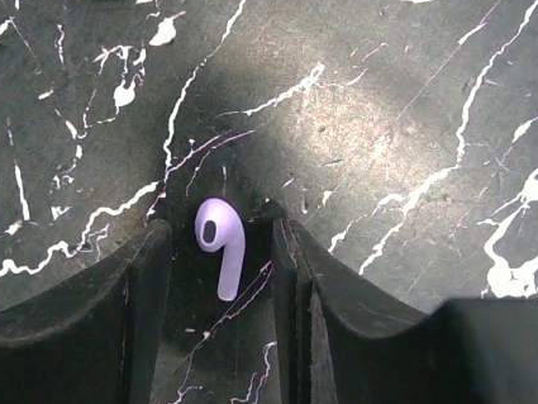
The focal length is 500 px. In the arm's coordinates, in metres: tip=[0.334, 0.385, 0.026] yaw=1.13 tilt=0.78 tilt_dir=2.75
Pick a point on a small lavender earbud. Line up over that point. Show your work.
Small lavender earbud: at (219, 229)
Spot straight below the gripper: (220, 228)
Offset right in the image ≈ 0.000 m
Offset up in the image ≈ -0.001 m
Image right, in the arm's axes = (cos(yaw), sin(yaw)) = (cos(1.13), sin(1.13)) = (0.427, 0.904)
Image up, in the arm's axes = (-sin(yaw), cos(yaw)) = (-0.904, 0.427)
Move = offset right × image right + offset up × image up = 0.000 × (0.427, 0.904) + (-0.001) × (-0.904, 0.427) = (0.001, 0.000) m
Goal = tip + move = (0.334, 0.385) + (0.001, 0.000) = (0.335, 0.385) m
Length of the move = √(0.001² + 0.000²) = 0.001 m
Lined up already (within 0.02 m)? 0.001 < 0.02, so yes
